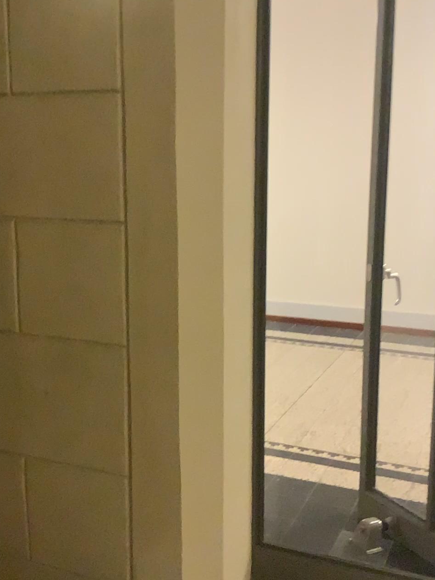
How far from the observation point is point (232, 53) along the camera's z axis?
2.22 metres

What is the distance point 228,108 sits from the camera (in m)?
2.24

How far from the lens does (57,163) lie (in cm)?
225

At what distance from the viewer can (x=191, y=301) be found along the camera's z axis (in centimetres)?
220

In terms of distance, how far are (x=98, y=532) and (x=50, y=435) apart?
0.35 m

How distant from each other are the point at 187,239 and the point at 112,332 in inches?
15.3

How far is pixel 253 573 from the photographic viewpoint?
2665 mm

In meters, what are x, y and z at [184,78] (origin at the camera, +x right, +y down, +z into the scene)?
(-0.09, -0.61, 2.08)

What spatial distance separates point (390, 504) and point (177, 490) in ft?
3.61

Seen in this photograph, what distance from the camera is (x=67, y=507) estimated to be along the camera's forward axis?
8.03ft

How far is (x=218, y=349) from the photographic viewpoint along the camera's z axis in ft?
7.49

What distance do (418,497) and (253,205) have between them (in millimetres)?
1835

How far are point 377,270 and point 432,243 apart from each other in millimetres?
507

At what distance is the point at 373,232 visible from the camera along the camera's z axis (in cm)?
294

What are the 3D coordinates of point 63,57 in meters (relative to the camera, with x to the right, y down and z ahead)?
(-0.47, -0.71, 2.19)

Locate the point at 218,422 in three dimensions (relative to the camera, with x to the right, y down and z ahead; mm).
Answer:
(4, 414, 2312)

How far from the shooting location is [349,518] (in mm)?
2921

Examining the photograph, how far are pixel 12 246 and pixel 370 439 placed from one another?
141cm
